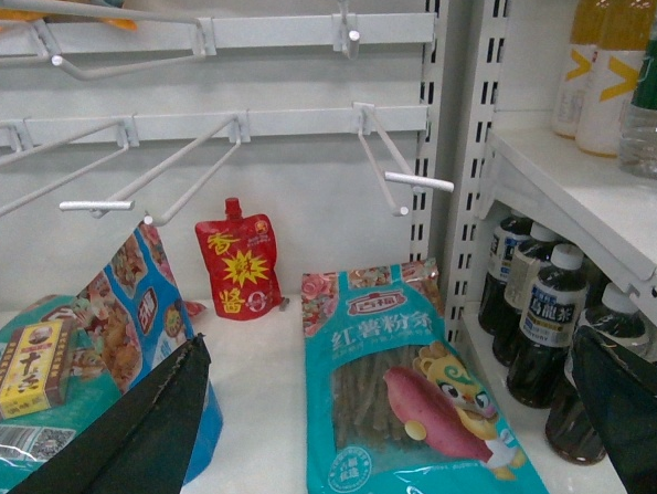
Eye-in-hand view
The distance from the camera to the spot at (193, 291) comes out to 0.65 metres.
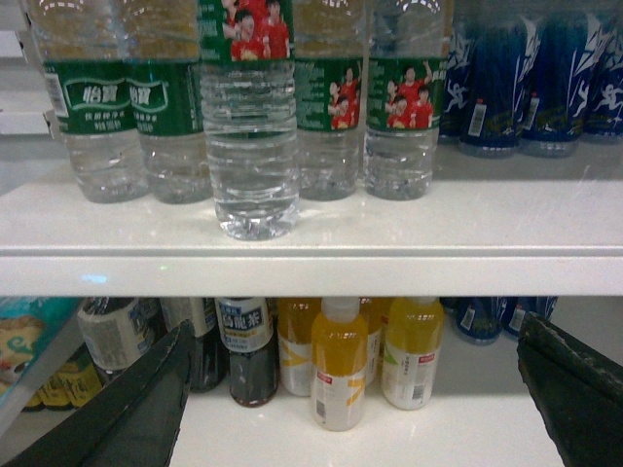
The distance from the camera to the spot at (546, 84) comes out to 0.43 metres.
